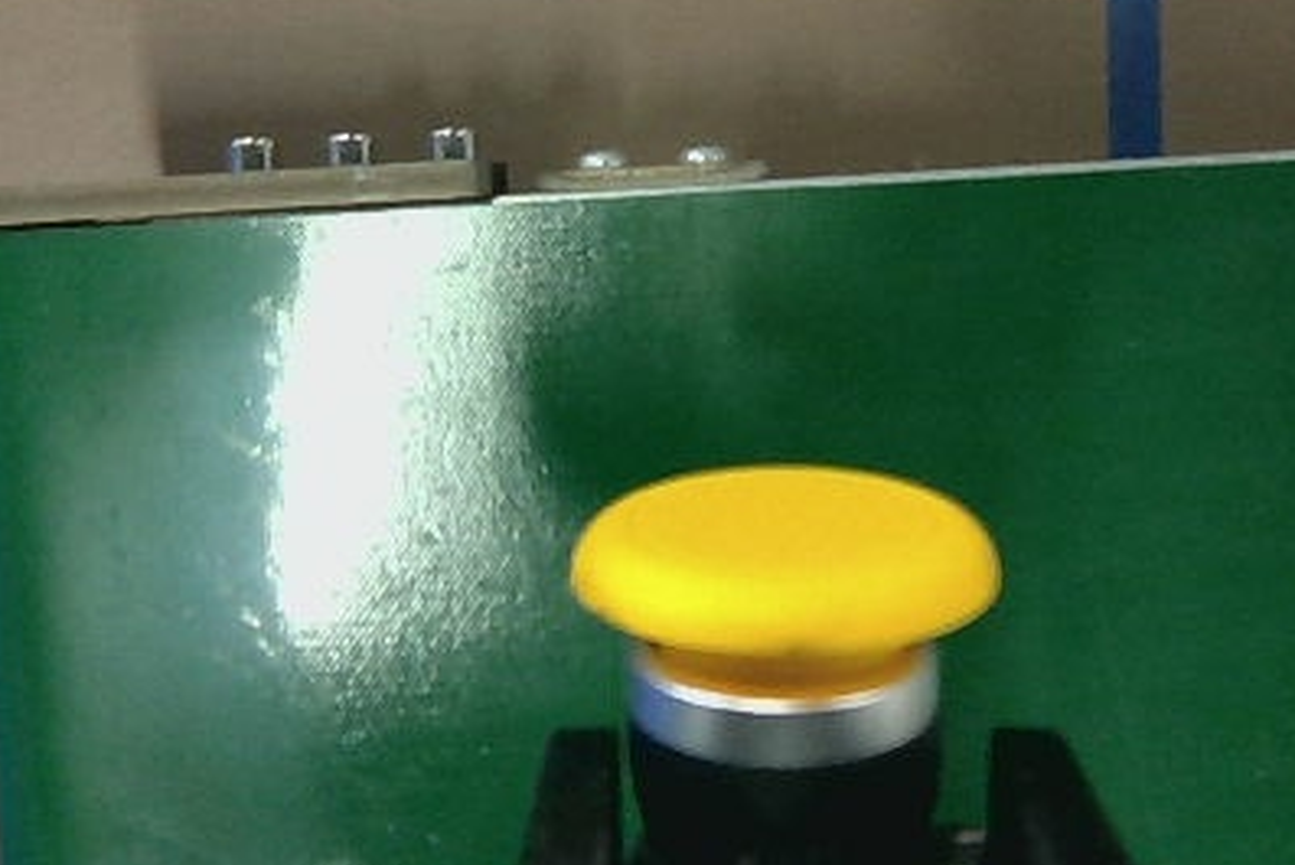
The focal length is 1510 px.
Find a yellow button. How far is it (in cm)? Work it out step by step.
Position in the image: (771, 576)
Edge pixels: (572, 581), (996, 581)
Apparent span = 996 − 572 = 424 px
Physical span ≈ 3.9 cm
Distance = focal length × physical span / apparent span = 1510 × 3.9 / 424 = 13.9 cm
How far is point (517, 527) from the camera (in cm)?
21.6
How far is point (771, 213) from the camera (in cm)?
21.5
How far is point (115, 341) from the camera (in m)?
0.212
